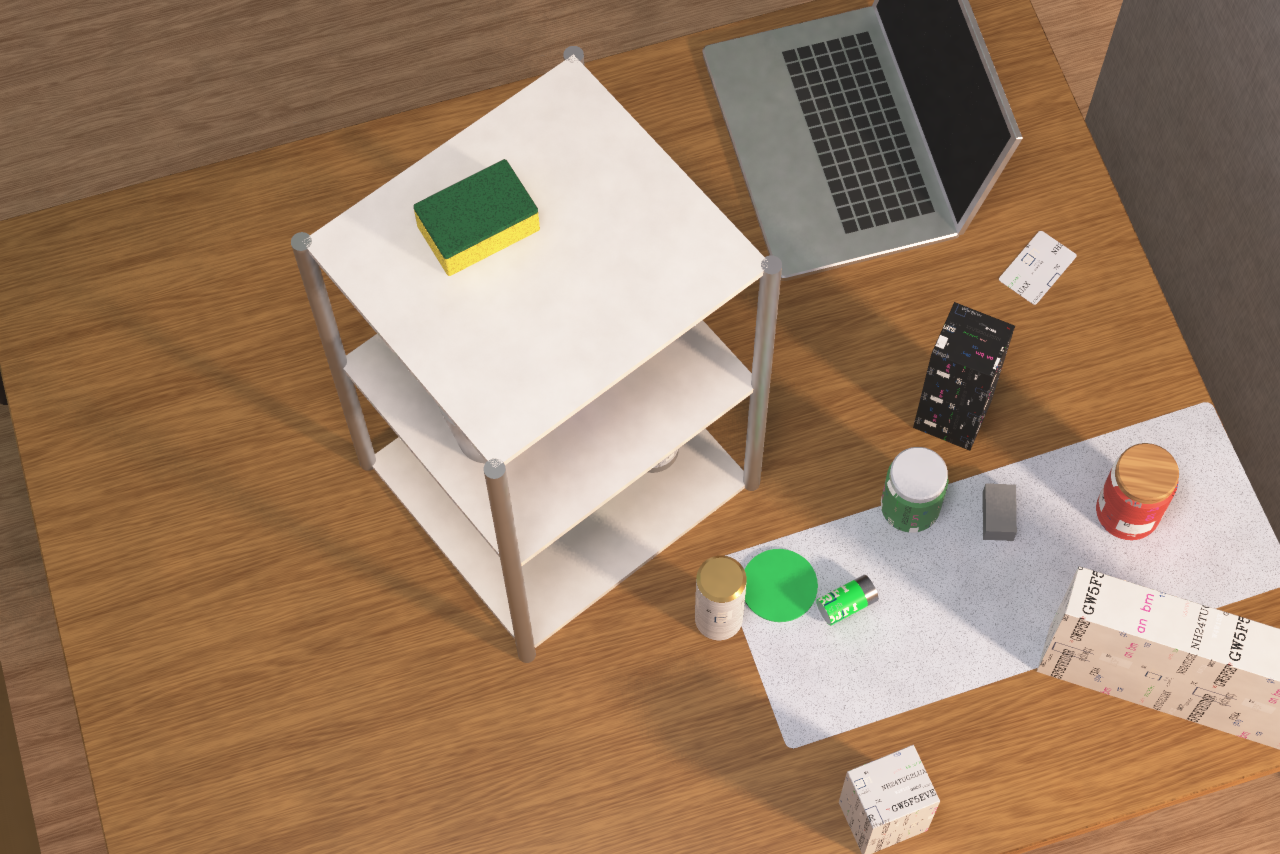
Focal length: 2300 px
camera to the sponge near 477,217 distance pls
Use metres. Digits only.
2.11

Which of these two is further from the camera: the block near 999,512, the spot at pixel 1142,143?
spot at pixel 1142,143

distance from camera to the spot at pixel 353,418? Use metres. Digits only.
2.49

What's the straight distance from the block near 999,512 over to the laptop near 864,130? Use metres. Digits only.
0.52

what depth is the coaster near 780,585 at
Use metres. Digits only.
2.56

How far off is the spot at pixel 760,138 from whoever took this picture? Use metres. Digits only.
2.78

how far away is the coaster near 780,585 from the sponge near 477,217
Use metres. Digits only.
0.66

